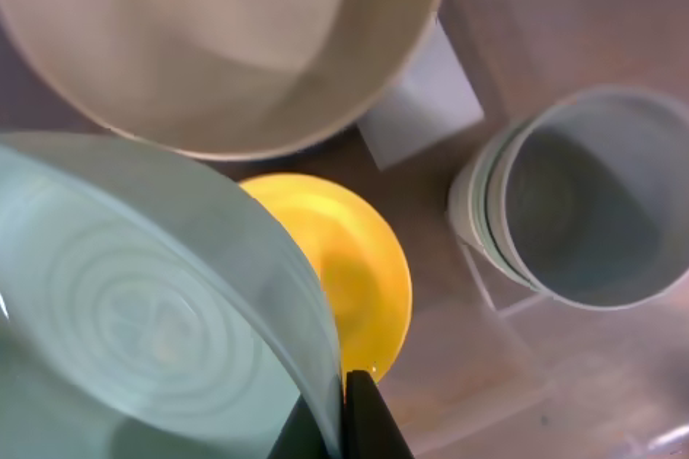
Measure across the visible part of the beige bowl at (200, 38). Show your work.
Real span ≈ 16.9 cm
Opposite edges: (28, 62), (404, 62)
Span in pixels = 404 - 28 = 376 px
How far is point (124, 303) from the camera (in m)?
0.122
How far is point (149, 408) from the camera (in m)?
0.132
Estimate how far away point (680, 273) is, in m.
0.165
